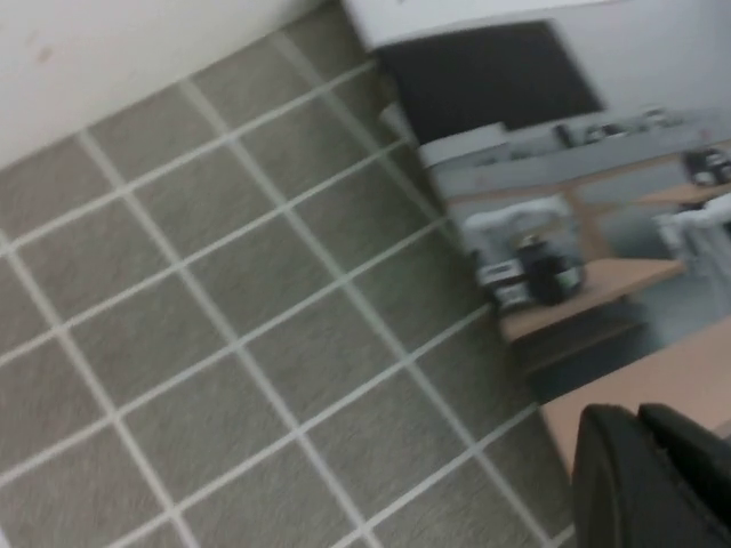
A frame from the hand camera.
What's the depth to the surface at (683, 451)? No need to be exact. about 9 centimetres
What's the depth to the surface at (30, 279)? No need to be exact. about 30 centimetres
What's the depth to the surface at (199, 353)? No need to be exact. about 29 centimetres
